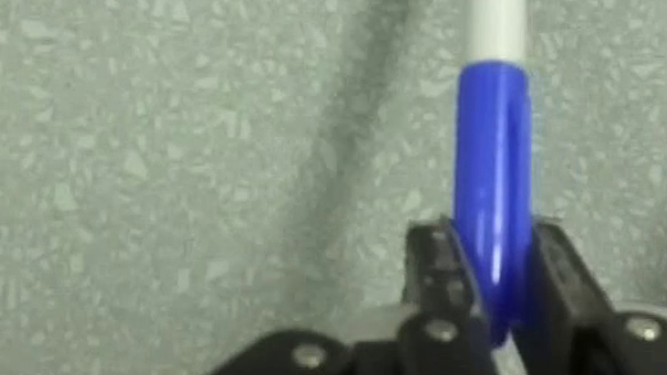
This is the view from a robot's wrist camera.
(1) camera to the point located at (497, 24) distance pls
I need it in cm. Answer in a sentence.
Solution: In camera coordinates, the point located at (497, 24) has a depth of 18.1 cm.
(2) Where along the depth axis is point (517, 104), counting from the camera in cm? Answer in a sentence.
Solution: Measured from the camera, point (517, 104) is 17.7 cm away.
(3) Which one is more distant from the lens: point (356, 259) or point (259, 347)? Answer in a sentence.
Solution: Between point (356, 259) and point (259, 347), the one lying at greater depth is point (356, 259).
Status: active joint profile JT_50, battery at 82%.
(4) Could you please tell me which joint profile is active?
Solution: JT_50
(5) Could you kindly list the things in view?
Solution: marker, black gripper fingers, speckled grey-green surface
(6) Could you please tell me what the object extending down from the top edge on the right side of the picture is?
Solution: a white marker with a blue cap
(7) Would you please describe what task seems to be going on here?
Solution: The gripper is holding a marker above a speckled surface.
